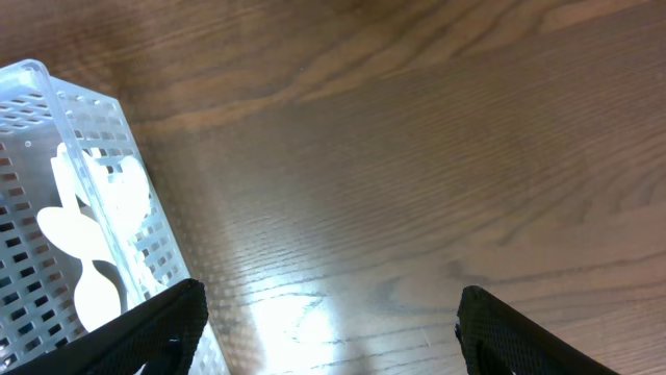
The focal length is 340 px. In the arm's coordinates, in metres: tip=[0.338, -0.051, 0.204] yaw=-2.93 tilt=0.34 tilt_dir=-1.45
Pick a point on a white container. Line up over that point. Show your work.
White container: pixel (54, 113)
Going straight down, the gripper lands at: (323, 203)
Gap right in the image: about -0.176 m
Gap up in the image: about 0.071 m
Image right, in the arm's axes = (cos(yaw), sin(yaw)) = (cos(-2.93), sin(-2.93)) = (-0.978, -0.210)
Image up, in the arm's axes = (-sin(yaw), cos(yaw)) = (0.210, -0.978)
Move = gap right * image right + gap up * image up = -0.176 * (-0.978, -0.210) + 0.071 * (0.210, -0.978) = (0.187, -0.032) m
Goal = tip + move = (0.338, -0.051) + (0.187, -0.032) = (0.525, -0.083) m
Length of the move = sqrt(0.187^2 + (-0.032)^2) = 0.190 m
Already lined up (within 0.02 m)? 0.190 >= 0.02, so no
